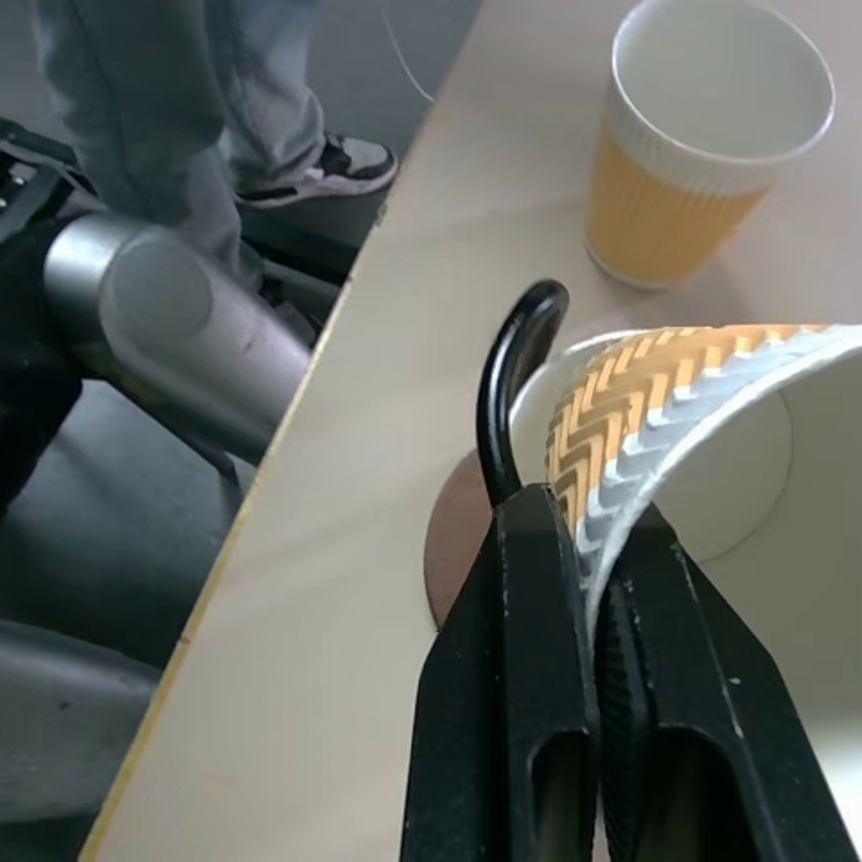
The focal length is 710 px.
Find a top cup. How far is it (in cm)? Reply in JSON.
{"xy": [719, 99], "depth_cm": 24.8}
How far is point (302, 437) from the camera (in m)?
0.26
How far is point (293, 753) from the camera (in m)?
0.22
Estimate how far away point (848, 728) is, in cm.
11.8
